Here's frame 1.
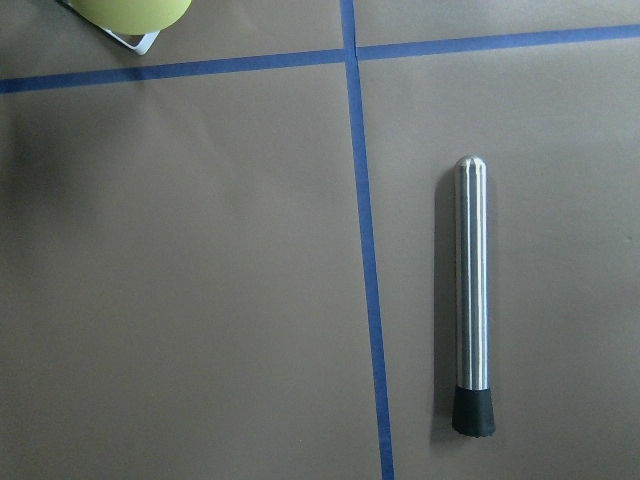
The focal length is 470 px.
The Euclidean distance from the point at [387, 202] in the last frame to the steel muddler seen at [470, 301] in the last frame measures 9.6 centimeters.
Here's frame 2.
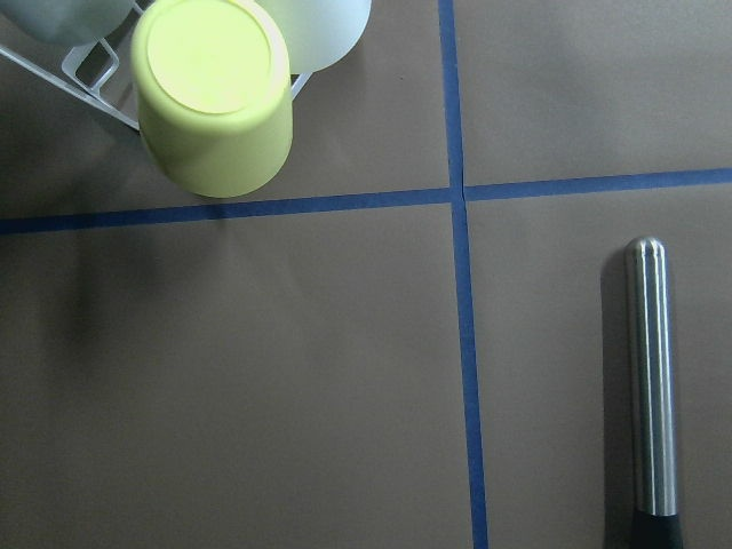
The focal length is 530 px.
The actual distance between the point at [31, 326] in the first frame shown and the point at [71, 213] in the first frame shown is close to 9.2 centimeters.
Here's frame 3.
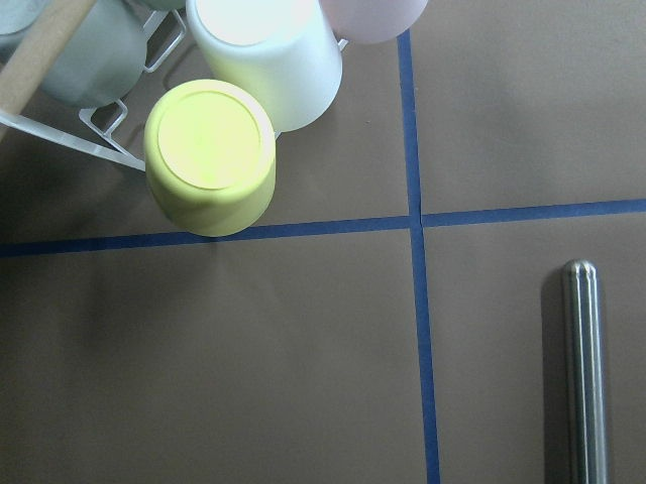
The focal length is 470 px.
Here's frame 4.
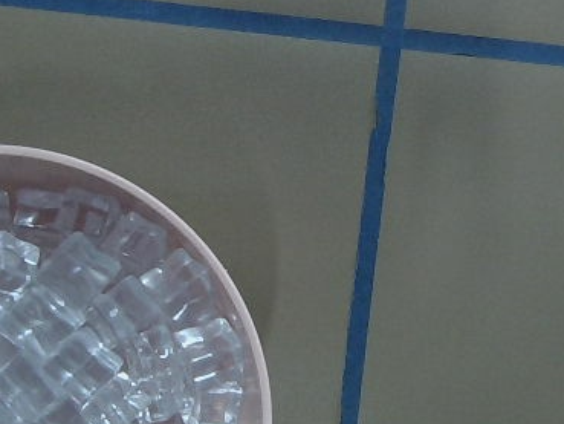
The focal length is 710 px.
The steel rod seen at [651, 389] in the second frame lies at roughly 33.7 centimeters from the camera.
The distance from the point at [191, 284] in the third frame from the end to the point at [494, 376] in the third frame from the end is 20.9 centimeters.
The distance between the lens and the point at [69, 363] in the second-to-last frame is 36.8 centimeters.
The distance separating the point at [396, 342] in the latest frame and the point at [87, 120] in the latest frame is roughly 18.9 centimeters.
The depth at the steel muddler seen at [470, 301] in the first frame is 34.7 centimeters.
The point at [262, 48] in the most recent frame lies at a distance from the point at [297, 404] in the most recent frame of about 17.9 centimeters.
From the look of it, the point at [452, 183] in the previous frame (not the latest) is 35.6 centimeters from the camera.
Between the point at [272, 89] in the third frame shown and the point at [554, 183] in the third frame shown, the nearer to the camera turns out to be the point at [272, 89] in the third frame shown.
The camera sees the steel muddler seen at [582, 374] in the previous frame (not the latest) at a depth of 34.2 centimeters.
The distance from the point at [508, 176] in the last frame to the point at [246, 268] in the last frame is 13.9 centimeters.
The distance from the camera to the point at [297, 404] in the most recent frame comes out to 35.4 centimeters.
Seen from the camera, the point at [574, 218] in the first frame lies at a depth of 36.1 centimeters.
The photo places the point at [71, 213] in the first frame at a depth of 34.6 centimeters.
